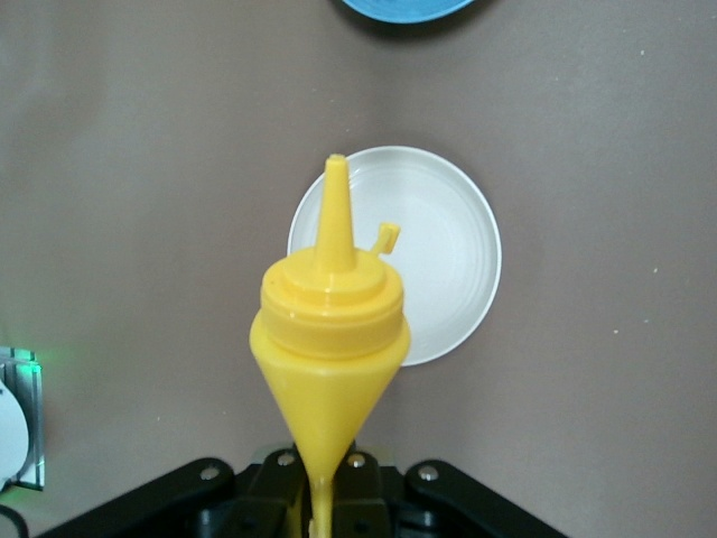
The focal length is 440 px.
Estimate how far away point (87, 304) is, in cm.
54.0
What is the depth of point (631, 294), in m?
0.358
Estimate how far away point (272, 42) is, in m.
0.430
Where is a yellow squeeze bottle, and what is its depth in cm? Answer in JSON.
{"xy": [329, 339], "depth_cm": 10.8}
